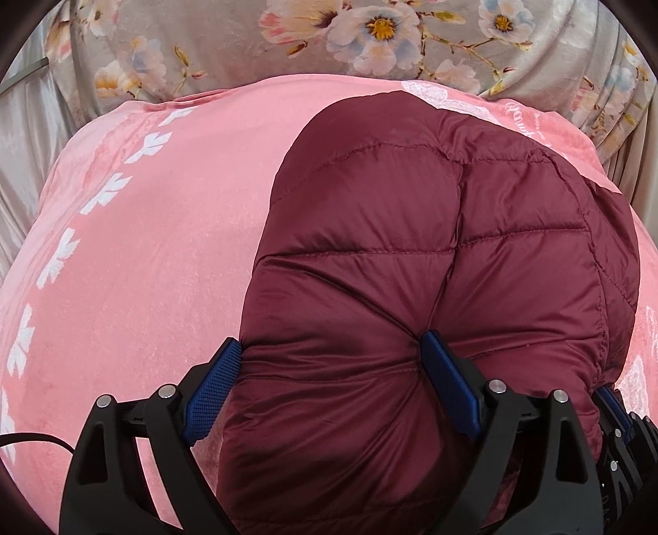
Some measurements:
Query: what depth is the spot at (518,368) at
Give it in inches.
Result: 3.1 inches
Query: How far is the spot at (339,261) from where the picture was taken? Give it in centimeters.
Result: 10.7 centimeters
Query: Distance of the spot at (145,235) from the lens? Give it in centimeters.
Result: 21.7 centimeters
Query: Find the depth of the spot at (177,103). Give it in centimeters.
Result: 48.2 centimeters
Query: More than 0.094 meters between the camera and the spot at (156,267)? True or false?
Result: True
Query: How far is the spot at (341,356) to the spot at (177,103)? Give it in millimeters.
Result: 735 millimeters
